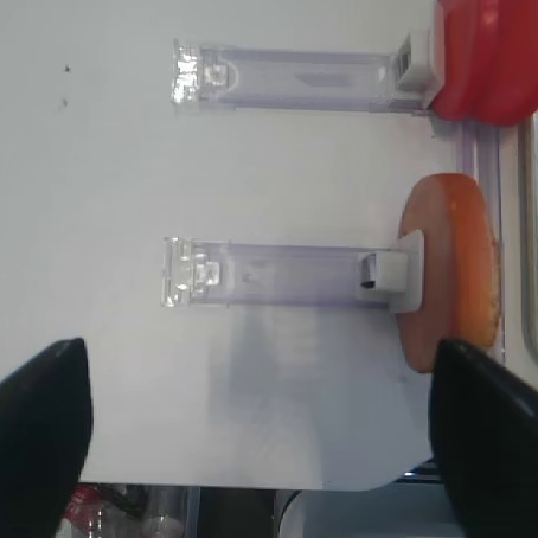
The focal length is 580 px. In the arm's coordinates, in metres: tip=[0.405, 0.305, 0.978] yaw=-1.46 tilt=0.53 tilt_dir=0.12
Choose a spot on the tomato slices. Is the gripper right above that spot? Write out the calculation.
Tomato slices: at (504, 40)
Where the gripper would land: (257, 334)
Offset right in the image ≈ 0.116 m
Offset up in the image ≈ 0.134 m
Image right, in the arm's axes = (cos(yaw), sin(yaw)) = (cos(-1.46), sin(-1.46)) = (0.111, -0.994)
Image up, in the arm's axes = (-sin(yaw), cos(yaw)) = (0.994, 0.111)
Move = offset right × image right + offset up × image up = 0.116 × (0.111, -0.994) + 0.134 × (0.994, 0.111) = (0.146, -0.100) m
New position = tip + move = (0.405, 0.305) + (0.146, -0.100) = (0.551, 0.205) m
Distance to move = √(0.146² + (-0.100)²) = 0.177 m
Lined up (within 0.02 m)? 0.177 ≥ 0.02, so no
